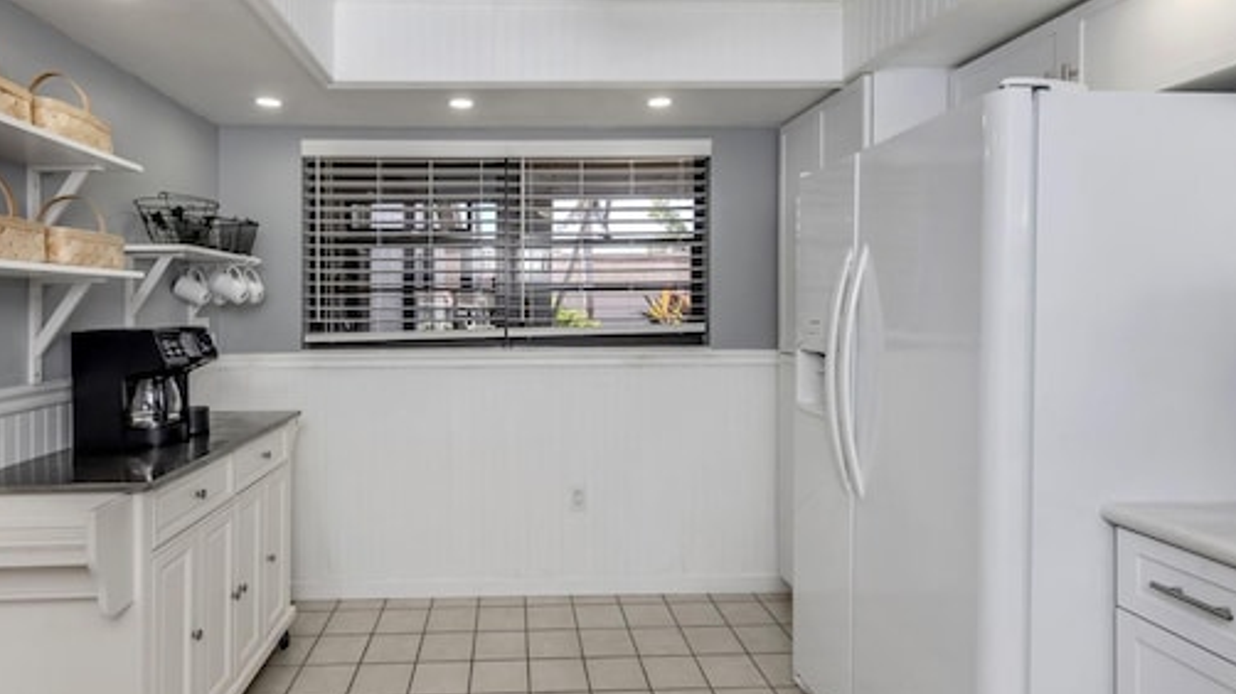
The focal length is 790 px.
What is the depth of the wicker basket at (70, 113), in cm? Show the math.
Edges: (31, 80), (112, 152)
Real size ~ 27.5 cm
Apparent size = sqrt((112 - 31)**2 + (152 - 80)**2) = 108 px
Distance from the camera = focal length * real size / apparent size = 790 * 27.5 / 108 = 201.2 cm
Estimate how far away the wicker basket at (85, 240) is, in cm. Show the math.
Edges: (44, 241), (124, 242)
Real size ~ 20.8 cm
Apparent size = sqrt((124 - 44)**2 + (242 - 241)**2) = 80 px
Distance from the camera = focal length * real size / apparent size = 790 * 20.8 / 80 = 205.4 cm
